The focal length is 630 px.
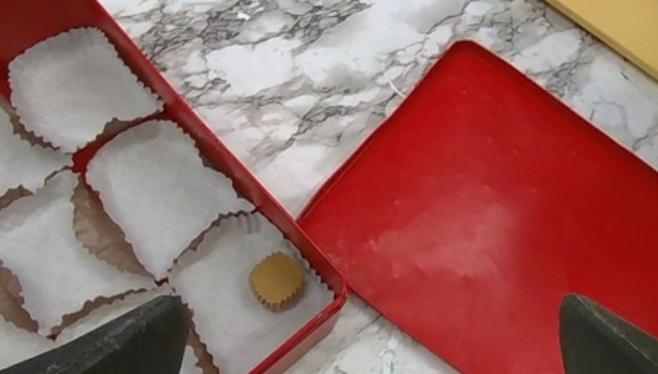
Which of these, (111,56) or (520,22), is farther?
(520,22)

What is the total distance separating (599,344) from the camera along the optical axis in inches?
4.47

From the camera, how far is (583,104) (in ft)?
1.471

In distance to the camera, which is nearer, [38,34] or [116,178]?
[116,178]

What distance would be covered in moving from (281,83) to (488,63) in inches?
5.85

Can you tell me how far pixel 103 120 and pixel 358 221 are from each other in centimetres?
16.0

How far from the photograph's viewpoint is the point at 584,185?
0.416 meters

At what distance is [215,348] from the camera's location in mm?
345

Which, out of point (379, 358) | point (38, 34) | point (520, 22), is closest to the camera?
point (379, 358)

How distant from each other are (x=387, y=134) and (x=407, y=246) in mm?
79

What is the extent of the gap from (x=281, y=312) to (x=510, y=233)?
0.506 feet

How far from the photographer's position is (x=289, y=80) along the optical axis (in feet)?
1.420

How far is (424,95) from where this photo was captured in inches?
17.15

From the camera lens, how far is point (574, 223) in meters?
0.403

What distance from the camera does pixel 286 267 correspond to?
354mm

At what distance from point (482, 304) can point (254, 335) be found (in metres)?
0.137

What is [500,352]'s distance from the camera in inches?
14.25

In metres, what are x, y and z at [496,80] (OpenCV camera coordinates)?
(0.120, -0.076, 0.446)

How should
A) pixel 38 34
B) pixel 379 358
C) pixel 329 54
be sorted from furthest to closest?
pixel 329 54, pixel 38 34, pixel 379 358

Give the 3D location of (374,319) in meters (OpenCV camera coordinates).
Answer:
(0.027, 0.078, 0.367)

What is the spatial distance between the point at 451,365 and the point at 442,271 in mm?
58

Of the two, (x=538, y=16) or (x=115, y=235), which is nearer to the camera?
(x=115, y=235)

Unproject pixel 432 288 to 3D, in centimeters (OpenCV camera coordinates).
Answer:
(6.3, 6.2, 37.6)
